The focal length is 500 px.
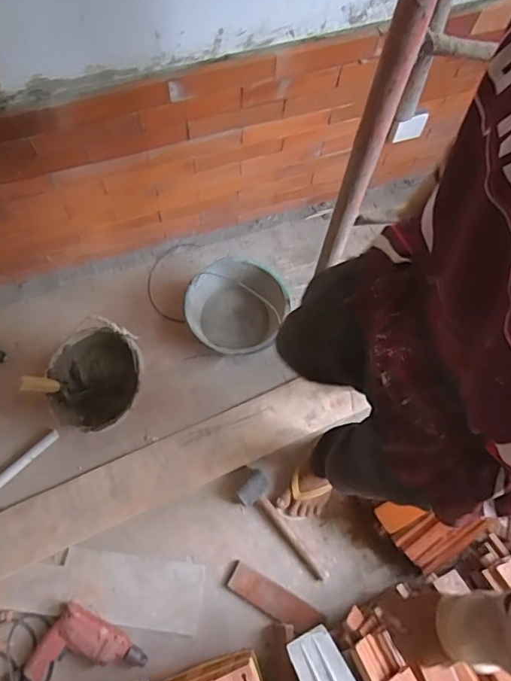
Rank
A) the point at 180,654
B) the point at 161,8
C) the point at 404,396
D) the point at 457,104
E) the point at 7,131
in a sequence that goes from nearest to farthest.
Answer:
the point at 404,396, the point at 161,8, the point at 7,131, the point at 180,654, the point at 457,104

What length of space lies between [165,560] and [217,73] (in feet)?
3.678

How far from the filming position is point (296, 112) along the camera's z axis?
45.95 inches

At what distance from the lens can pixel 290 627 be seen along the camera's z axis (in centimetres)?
118.2

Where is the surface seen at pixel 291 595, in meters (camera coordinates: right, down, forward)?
(0.082, 0.602, 1.241)

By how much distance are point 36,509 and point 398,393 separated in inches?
42.02

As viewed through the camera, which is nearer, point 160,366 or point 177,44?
point 177,44

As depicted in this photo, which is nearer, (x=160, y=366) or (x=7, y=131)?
(x=7, y=131)

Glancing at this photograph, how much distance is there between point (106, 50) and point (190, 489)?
1018 mm

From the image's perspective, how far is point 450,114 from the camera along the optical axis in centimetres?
134.2

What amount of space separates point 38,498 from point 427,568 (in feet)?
3.181

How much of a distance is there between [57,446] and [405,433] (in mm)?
1023

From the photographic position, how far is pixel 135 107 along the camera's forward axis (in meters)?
0.987

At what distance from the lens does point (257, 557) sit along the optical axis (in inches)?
49.91

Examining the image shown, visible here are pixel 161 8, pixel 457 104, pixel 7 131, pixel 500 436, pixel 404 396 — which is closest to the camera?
pixel 500 436

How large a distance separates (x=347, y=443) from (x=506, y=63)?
721mm

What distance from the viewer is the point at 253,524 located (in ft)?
4.232

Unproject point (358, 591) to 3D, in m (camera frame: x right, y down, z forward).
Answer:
(0.242, 0.591, 1.247)

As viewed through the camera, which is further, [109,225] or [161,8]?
[109,225]

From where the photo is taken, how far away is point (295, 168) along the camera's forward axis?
1.366m

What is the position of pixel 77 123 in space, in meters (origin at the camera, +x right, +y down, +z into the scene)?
(-0.365, -0.445, 0.965)

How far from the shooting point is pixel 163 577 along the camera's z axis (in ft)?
4.027

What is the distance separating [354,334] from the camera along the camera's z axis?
67.7cm
